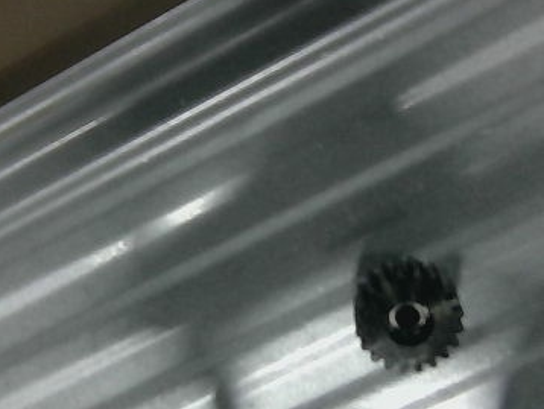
If the photo were rotated a quarter turn clockwise, would the metal tray at (517, 75) end up nearer the top or bottom?

bottom

After a horizontal flip of this frame, like a selfie preview, where would the metal tray at (517, 75) appear: left or right?

left

